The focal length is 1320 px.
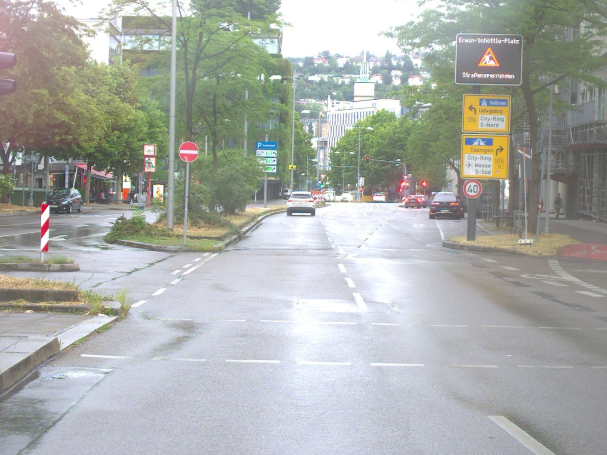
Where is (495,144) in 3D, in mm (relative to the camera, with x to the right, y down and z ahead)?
(6098, -2628, 41612)

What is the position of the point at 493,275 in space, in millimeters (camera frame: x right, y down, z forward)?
(4084, 1029, 28305)

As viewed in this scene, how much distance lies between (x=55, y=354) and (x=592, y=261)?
24.6 metres

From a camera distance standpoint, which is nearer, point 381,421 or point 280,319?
point 381,421

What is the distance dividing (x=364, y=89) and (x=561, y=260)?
1023 cm

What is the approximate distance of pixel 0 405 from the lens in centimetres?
976

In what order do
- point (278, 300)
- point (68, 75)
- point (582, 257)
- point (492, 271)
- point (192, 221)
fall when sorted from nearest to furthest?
point (278, 300) → point (492, 271) → point (582, 257) → point (192, 221) → point (68, 75)

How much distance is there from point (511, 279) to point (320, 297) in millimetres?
7473

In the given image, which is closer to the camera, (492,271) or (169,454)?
(169,454)

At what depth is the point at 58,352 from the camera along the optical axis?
39.9 feet

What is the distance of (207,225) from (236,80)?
36.1 feet

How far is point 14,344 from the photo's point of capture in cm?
1220

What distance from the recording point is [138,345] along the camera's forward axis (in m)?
13.8

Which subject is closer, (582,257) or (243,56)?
(582,257)

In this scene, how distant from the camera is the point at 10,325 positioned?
15.0m

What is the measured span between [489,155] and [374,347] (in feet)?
92.8

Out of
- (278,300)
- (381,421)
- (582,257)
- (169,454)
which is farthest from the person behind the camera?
(582,257)

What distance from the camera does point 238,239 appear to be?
41755 mm

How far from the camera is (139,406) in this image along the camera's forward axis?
1002 cm

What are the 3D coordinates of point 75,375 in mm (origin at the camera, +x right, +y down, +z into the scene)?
(-1929, 1245, 11127)

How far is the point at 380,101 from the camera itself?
4198cm

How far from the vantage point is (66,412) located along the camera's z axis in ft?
31.6

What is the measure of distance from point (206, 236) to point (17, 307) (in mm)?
25525
